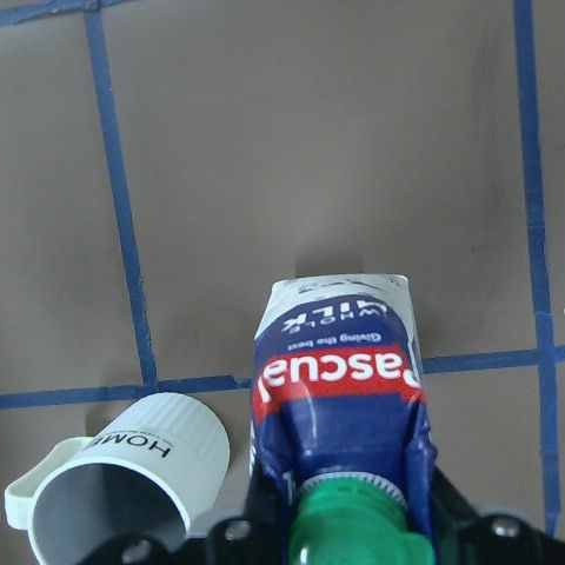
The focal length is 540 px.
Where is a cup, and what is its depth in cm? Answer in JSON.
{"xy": [94, 473], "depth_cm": 31.6}
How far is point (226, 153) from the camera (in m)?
0.322
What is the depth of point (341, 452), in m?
0.134
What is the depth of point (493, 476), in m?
0.337
